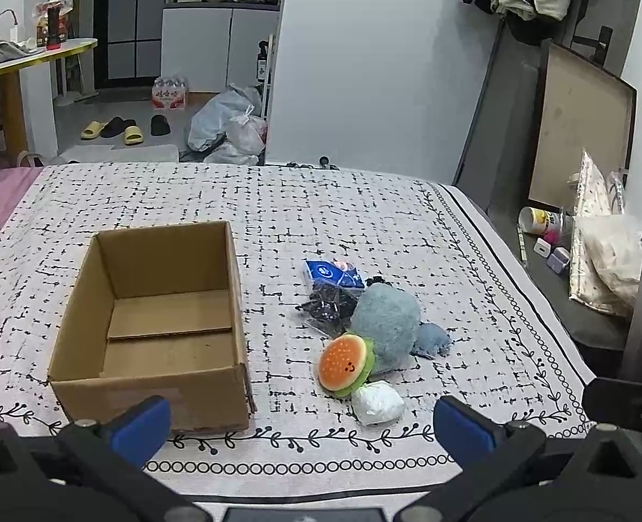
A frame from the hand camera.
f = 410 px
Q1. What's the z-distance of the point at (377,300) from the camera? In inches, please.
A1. Approximately 16.3 in.

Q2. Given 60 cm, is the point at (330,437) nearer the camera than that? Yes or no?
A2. Yes

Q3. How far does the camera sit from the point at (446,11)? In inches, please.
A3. Roughly 54.9 in.

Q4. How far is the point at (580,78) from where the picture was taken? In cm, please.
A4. Roughly 78.3 cm.

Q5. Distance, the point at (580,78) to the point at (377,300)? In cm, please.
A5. ~86.6 cm

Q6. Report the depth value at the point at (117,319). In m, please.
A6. The camera is 0.410 m from the point at (117,319).

